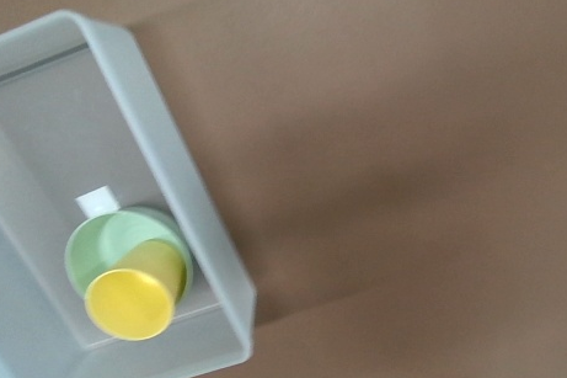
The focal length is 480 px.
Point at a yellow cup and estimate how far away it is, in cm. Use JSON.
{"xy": [132, 299], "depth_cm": 43.8}
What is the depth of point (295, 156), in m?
0.478
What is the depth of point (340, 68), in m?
0.447
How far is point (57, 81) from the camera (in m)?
0.444
